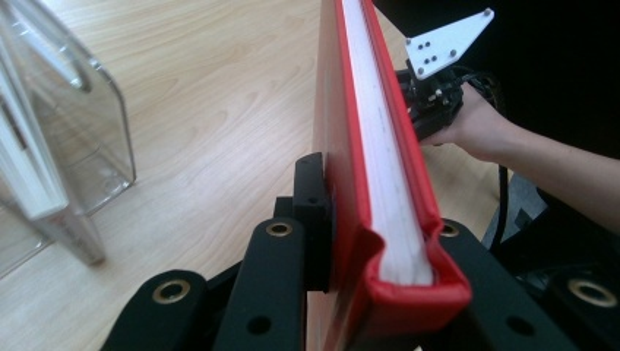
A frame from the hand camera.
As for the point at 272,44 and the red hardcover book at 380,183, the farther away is the point at 272,44.
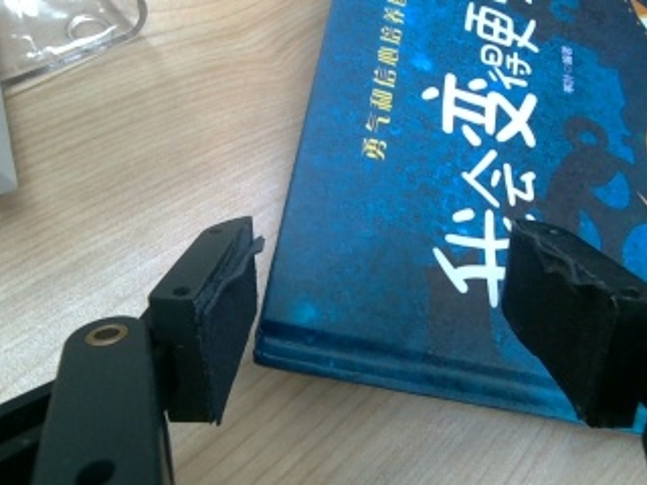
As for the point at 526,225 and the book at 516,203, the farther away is the book at 516,203.
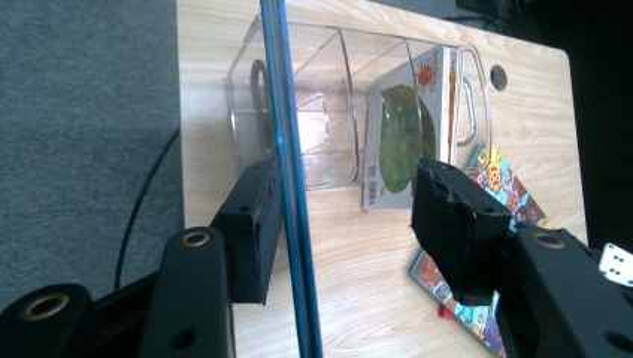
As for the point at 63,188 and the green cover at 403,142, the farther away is the point at 63,188.
